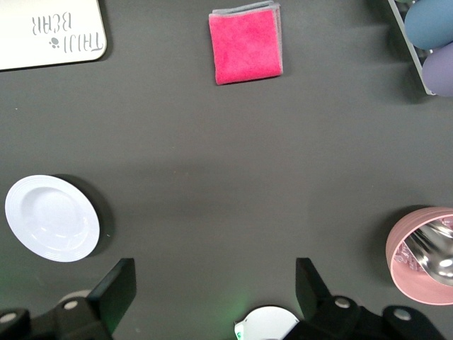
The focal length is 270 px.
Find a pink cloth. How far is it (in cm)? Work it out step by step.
Pixel: (245, 35)
Edges: (213, 46), (280, 38)
Size in the image = √((280 − 213)² + (46 − 38)²) = 67 px
True size ≈ 11.7 cm
Distance from the camera = focal length × true size / size in the image = 270 × 11.7 / 67 = 47.1 cm
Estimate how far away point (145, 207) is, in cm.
61.8
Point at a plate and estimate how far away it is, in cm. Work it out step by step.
Pixel: (51, 216)
Edges: (17, 182), (88, 254)
Size in the image = √((88 − 17)² + (254 − 182)²) = 101 px
True size ≈ 22.2 cm
Distance from the camera = focal length × true size / size in the image = 270 × 22.2 / 101 = 59.3 cm
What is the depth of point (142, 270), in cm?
67.3
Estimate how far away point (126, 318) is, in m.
0.728
